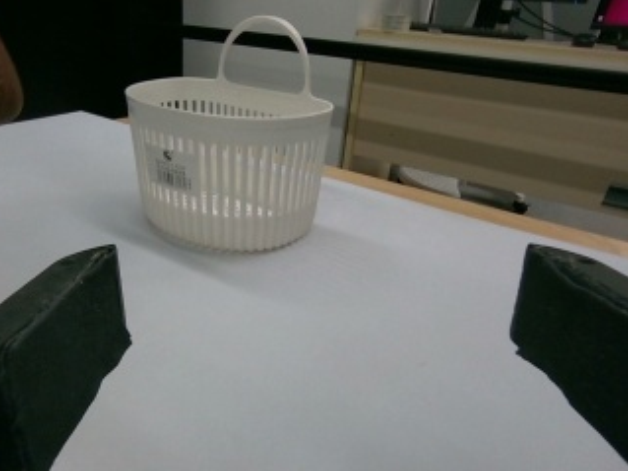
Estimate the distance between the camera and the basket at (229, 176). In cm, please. Approximately 28 centimetres
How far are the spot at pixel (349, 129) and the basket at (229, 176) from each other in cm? Approximately 132 centimetres
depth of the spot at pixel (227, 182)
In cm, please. Approximately 28 centimetres
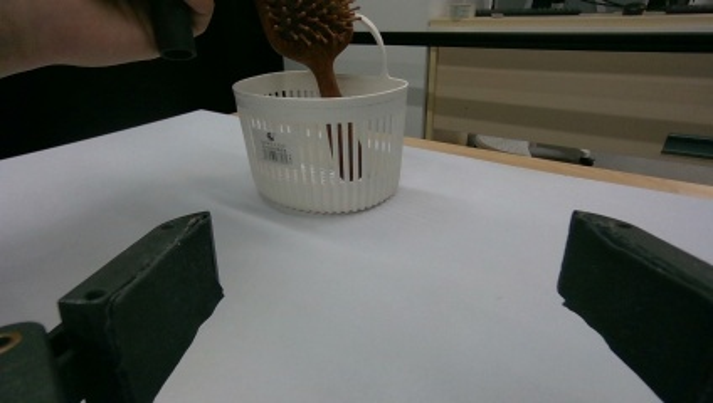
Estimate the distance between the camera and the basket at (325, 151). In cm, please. Approximately 29 centimetres
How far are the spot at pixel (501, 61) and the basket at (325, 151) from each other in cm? Approximately 124 centimetres
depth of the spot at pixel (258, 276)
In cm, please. Approximately 25 centimetres
